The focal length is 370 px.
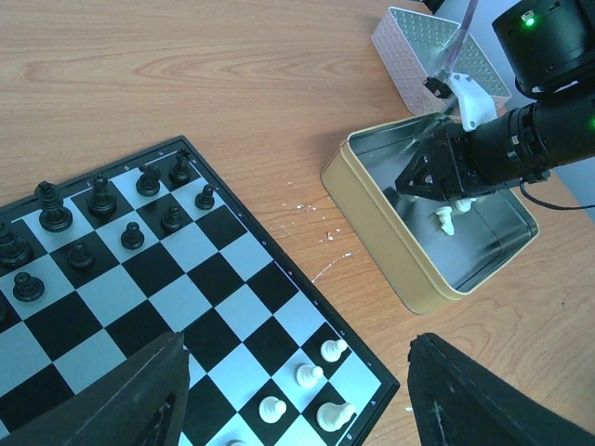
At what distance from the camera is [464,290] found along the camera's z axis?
32.7 cm

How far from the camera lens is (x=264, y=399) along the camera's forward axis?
241 mm

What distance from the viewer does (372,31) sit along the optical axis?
583mm

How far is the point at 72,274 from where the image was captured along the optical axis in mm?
236

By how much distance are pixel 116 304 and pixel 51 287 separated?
1.58 inches

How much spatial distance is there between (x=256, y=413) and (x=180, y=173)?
0.619ft

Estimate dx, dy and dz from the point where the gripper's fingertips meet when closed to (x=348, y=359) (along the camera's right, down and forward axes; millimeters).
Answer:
(40, 70, 186)

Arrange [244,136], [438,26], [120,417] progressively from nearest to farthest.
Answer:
1. [120,417]
2. [244,136]
3. [438,26]

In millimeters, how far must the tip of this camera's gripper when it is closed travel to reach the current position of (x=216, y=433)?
167

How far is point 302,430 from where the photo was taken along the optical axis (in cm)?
24.2

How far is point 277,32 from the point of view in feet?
1.587

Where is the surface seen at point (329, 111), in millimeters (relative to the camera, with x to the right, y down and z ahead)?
(43, -138, 445)

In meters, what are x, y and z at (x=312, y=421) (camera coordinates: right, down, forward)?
(0.013, 0.135, 0.248)

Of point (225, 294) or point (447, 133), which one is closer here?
point (225, 294)

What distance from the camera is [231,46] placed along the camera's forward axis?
43.3 cm

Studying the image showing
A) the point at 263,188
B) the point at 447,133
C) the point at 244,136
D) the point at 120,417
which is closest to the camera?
the point at 120,417

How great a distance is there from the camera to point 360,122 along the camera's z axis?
1.500 ft

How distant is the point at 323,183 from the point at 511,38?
0.197 metres

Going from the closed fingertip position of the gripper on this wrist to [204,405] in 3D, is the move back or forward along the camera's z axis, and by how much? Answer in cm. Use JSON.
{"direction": "forward", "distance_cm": 13.3}

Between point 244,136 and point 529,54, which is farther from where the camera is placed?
point 244,136

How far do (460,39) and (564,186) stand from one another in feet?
1.290

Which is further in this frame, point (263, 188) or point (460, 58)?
point (460, 58)

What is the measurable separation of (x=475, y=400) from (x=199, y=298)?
8.80 inches

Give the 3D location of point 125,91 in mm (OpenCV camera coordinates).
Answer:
(-161, -127, 345)

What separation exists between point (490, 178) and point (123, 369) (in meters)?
0.330

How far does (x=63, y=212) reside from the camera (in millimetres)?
240

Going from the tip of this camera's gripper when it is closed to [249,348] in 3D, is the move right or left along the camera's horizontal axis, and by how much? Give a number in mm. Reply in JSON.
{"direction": "left", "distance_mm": 33}
